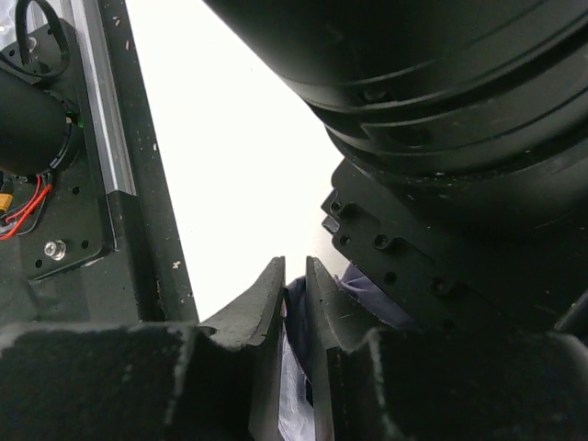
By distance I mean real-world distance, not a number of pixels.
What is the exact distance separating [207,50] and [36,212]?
0.18 metres

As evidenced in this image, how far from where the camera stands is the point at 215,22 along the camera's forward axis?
0.27m

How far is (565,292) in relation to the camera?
0.09m

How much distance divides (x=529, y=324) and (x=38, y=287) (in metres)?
0.30

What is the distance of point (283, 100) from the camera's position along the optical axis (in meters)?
0.24

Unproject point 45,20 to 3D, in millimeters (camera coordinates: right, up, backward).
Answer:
(-208, 165, -303)

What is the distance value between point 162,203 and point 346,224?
0.18 meters

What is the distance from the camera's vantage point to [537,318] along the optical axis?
89mm

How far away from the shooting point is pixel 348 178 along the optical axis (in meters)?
0.13

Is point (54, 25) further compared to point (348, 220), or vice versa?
point (54, 25)

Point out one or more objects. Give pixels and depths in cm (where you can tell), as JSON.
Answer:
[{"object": "aluminium rail", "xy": [96, 111], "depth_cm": 28.1}, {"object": "lavender fabric", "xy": [296, 371]}]

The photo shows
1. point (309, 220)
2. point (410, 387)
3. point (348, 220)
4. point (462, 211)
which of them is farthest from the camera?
point (309, 220)

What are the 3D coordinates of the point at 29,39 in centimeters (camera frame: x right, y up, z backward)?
(-21.7, 14.6, -29.8)

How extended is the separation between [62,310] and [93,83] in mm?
177

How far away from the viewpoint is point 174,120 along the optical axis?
0.26 meters

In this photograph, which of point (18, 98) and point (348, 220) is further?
point (18, 98)

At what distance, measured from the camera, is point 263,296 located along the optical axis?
0.11 metres

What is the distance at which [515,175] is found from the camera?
0.231 feet
